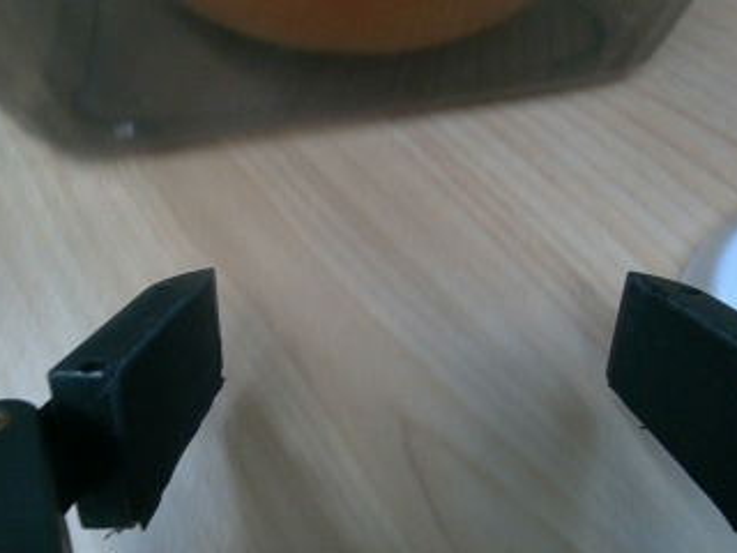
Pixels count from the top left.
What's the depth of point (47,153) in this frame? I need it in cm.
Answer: roughly 14.3 centimeters
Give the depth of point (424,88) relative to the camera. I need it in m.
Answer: roughly 0.153 meters
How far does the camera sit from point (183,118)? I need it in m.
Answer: roughly 0.149 meters
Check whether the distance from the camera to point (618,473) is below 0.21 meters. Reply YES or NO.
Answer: YES
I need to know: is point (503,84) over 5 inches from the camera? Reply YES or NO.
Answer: YES
